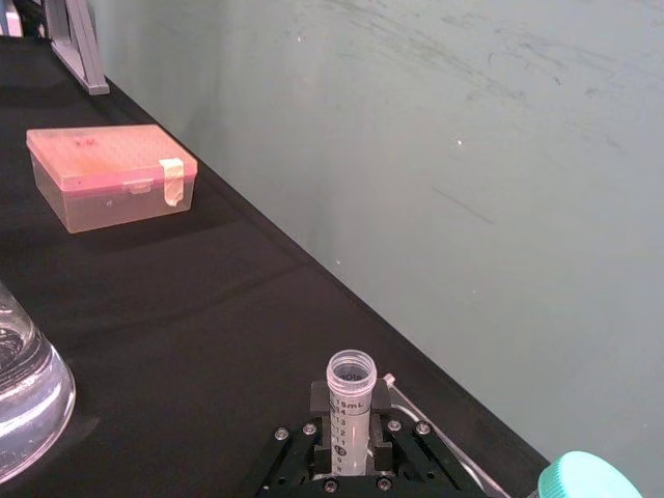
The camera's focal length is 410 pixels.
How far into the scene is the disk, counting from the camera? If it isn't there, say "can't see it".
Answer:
can't see it
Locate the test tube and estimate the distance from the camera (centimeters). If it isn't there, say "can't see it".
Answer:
(351, 408), 14.4 centimeters
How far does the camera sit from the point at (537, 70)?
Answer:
I'd say 53.8 centimeters.
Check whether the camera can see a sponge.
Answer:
no
